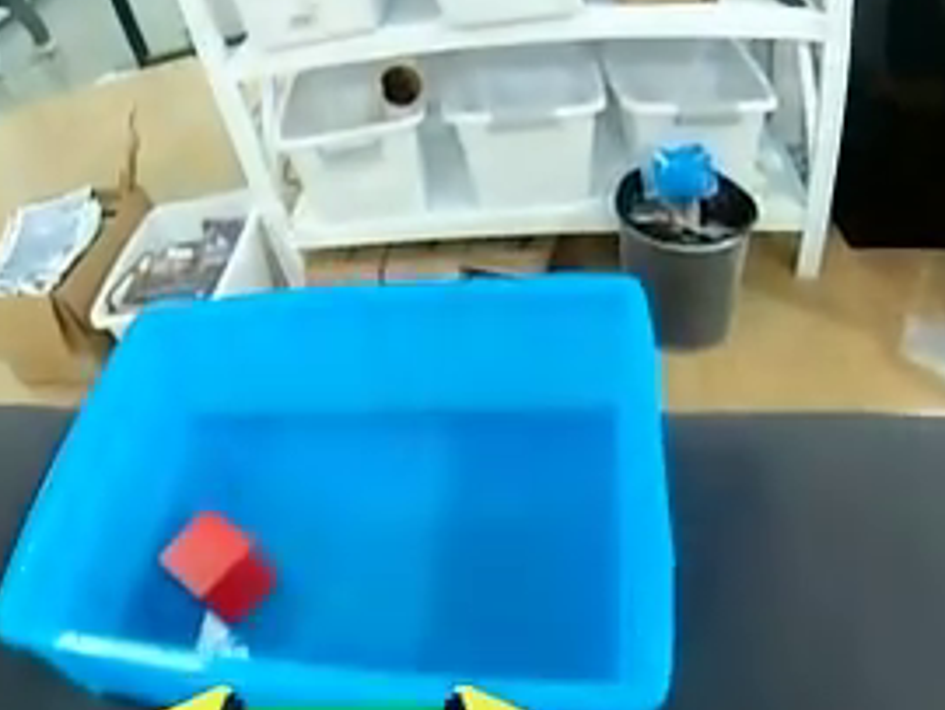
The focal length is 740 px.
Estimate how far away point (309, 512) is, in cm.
31.8
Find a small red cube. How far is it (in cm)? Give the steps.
Position in the image: (211, 557)
Edge pixels: (183, 529), (257, 604)
Size in the image = √((257 − 183)² + (604 − 529)²) = 105 px
Physical size ≈ 4.2 cm
Depth = focal length × physical size ÷ size in the image = 740 × 4.2 ÷ 105 = 29.6 cm
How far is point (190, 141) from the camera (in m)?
2.29
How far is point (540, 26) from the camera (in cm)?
104.0
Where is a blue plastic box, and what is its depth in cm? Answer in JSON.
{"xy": [435, 456], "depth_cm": 32.0}
